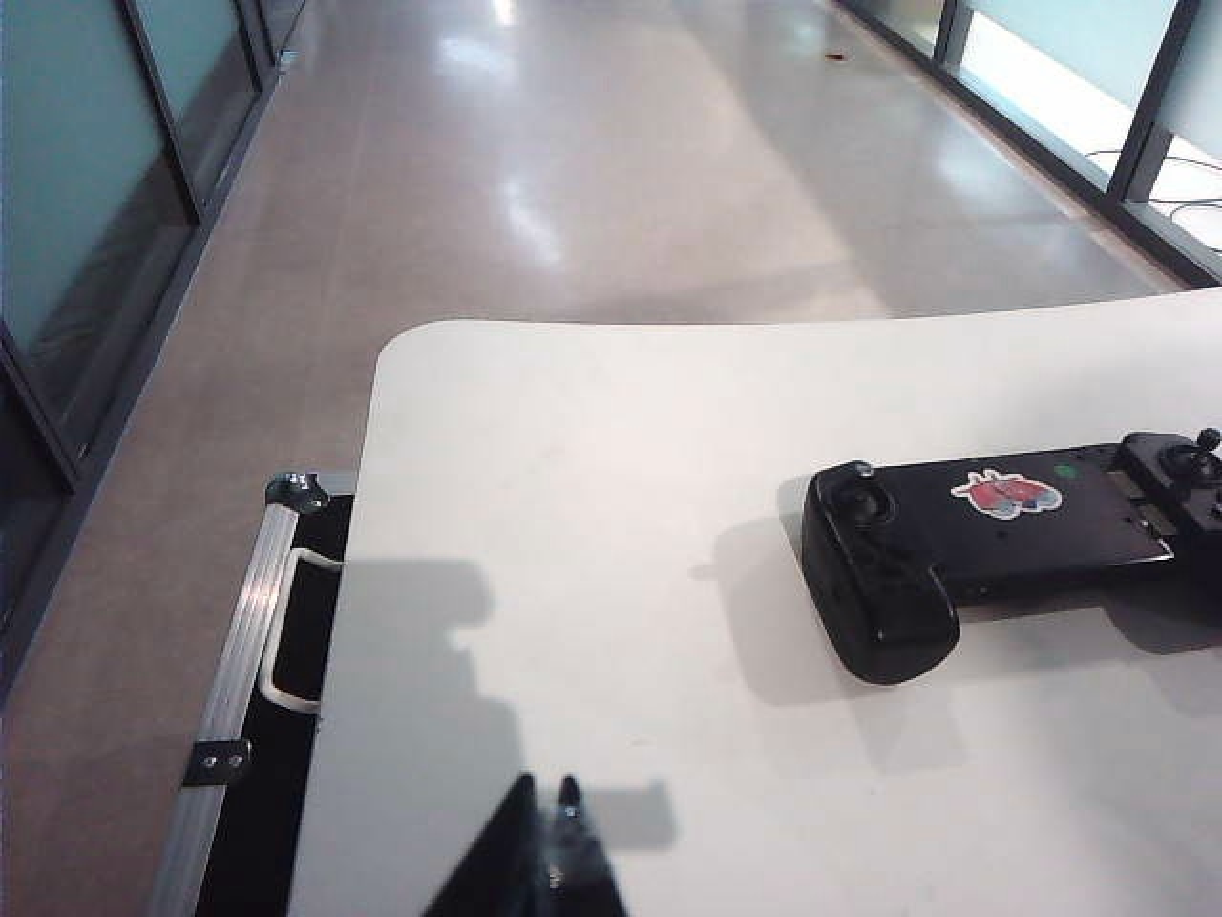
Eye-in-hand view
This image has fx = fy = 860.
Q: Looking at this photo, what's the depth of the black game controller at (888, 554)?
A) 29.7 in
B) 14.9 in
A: B
